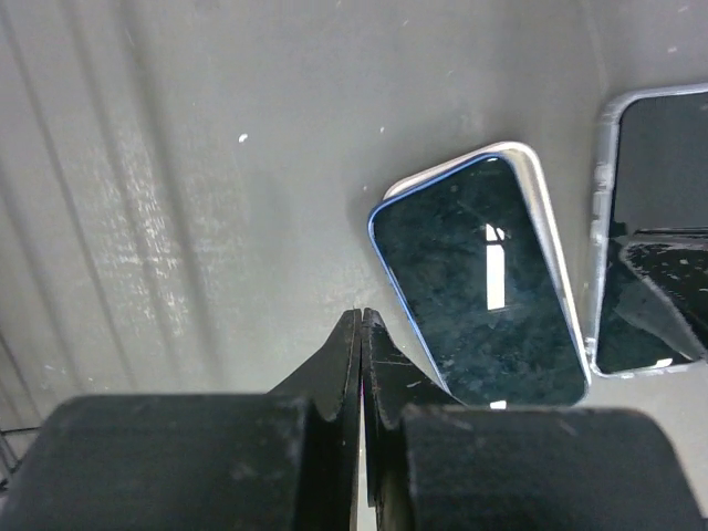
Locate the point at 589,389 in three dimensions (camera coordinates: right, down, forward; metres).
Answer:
(0.135, 0.073, 0.252)

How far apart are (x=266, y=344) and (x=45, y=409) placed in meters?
0.125

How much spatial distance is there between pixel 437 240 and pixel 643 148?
0.348 feet

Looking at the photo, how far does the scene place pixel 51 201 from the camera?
0.647 ft

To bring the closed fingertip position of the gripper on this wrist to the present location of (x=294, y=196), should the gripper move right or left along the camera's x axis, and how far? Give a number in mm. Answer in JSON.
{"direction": "left", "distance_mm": 32}

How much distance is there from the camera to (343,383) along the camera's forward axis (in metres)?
0.084

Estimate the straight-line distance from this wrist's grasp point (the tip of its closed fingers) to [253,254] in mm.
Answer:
86

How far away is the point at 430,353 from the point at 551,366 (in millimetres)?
65

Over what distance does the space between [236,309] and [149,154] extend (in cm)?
8.4

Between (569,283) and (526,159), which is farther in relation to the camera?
(569,283)

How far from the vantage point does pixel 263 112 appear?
0.632ft

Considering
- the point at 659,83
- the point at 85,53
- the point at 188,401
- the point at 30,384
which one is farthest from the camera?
the point at 30,384

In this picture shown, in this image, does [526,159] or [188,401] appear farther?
[526,159]

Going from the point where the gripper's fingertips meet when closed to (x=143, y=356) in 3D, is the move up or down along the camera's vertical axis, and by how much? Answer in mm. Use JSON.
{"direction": "down", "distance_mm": 28}

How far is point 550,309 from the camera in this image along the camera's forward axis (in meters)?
0.212

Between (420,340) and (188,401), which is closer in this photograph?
(188,401)

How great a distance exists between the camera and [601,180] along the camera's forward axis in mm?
206

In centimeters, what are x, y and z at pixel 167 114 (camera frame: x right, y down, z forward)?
(-8.5, -6.7, 19.0)

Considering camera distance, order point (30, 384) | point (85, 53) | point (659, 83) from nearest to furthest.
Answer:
point (85, 53), point (659, 83), point (30, 384)

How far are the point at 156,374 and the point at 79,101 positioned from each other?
5.39 inches

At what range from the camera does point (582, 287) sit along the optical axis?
22.9cm

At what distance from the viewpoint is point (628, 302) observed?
22.5 centimetres

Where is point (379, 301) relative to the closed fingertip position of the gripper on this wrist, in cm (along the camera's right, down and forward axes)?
(1.0, -0.1, 7.6)

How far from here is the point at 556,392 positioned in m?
0.228

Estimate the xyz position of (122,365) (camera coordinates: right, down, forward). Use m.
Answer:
(-0.125, 0.052, 0.226)

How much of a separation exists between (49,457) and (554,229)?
215 millimetres

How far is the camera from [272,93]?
0.625ft
